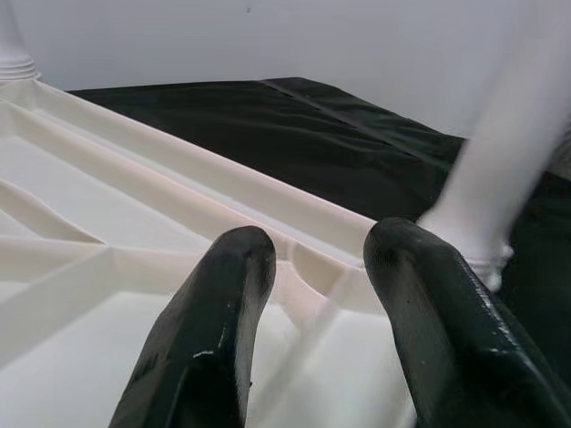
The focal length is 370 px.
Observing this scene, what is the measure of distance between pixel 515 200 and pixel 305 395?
14.0cm

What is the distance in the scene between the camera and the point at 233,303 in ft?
0.212

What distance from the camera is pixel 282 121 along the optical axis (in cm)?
44.6

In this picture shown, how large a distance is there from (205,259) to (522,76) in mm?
170

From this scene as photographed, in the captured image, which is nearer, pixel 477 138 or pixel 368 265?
pixel 368 265

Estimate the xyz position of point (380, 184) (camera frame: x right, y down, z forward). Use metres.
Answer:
(0.088, -0.027, 0.343)

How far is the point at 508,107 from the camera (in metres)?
0.172

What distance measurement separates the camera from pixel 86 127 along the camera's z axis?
1.031 feet

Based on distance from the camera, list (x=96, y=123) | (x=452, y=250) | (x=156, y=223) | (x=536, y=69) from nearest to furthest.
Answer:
1. (x=452, y=250)
2. (x=536, y=69)
3. (x=156, y=223)
4. (x=96, y=123)

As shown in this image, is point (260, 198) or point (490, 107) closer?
point (490, 107)

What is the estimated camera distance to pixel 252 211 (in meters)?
0.251

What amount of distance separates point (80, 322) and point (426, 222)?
18.0 cm

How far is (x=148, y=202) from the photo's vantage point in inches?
9.62

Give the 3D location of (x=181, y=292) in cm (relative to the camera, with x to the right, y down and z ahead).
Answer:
(-1.9, 1.4, 6.8)

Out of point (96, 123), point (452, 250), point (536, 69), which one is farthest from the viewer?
point (96, 123)

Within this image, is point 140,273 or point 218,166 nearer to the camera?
point 140,273

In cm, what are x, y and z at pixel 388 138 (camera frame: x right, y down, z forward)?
(12.8, -9.3, 46.0)

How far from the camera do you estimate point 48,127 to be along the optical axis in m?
0.299

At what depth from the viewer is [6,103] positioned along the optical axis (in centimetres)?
31.5

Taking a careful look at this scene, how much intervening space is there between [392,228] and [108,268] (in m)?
0.141

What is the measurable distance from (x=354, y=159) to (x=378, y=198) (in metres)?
0.080

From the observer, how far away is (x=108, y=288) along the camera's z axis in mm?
175

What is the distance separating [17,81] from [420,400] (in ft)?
1.405
